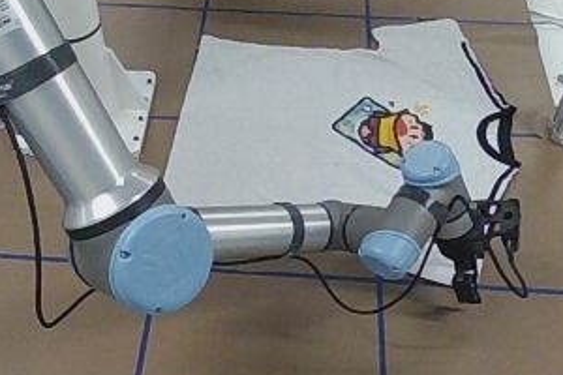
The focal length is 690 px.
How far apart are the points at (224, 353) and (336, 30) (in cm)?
93.7
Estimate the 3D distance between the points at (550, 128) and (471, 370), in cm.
60.7
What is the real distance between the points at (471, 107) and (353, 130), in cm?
27.2
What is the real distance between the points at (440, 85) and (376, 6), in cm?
32.8
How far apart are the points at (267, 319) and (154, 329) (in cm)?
19.3
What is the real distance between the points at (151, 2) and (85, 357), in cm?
101.5
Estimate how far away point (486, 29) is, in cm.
166.8
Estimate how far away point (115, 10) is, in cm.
170.9
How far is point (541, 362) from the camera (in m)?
1.147
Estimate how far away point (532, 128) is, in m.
1.467
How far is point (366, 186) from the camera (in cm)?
136.8
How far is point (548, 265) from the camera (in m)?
1.267
